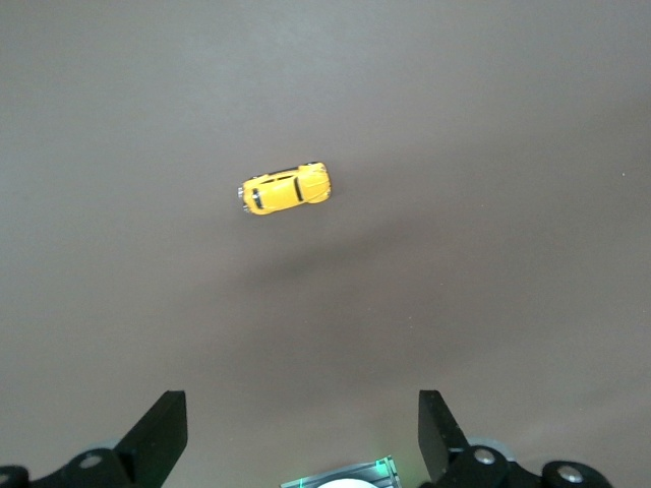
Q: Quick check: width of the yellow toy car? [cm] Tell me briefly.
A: Somewhere near 5.0 cm.
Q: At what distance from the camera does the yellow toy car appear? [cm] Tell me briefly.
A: It's roughly 46.3 cm from the lens.
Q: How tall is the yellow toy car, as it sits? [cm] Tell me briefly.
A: It stands 3.3 cm high.
